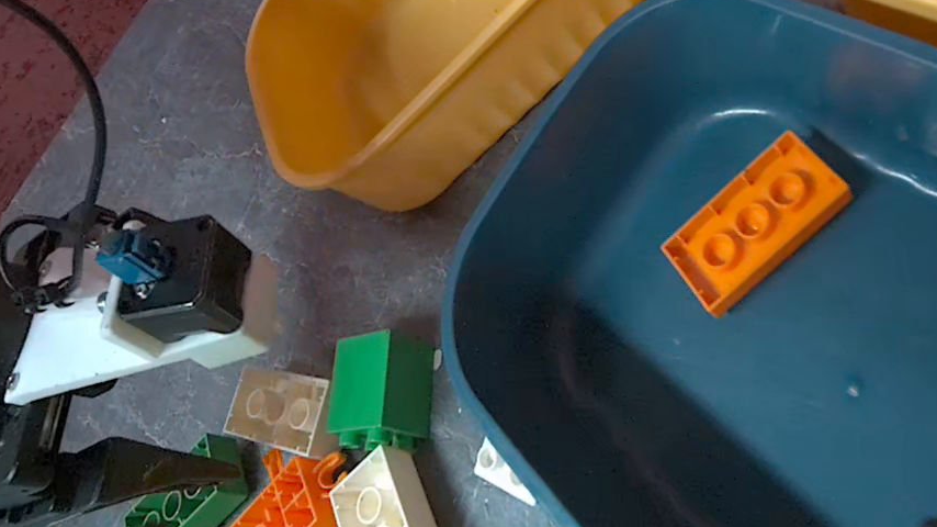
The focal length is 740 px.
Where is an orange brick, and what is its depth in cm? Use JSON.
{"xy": [778, 203], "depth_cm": 27.1}
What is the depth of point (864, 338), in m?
0.25
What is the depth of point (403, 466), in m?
0.31
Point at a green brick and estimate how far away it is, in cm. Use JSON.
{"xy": [383, 363], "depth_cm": 31.7}
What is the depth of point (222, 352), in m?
0.26
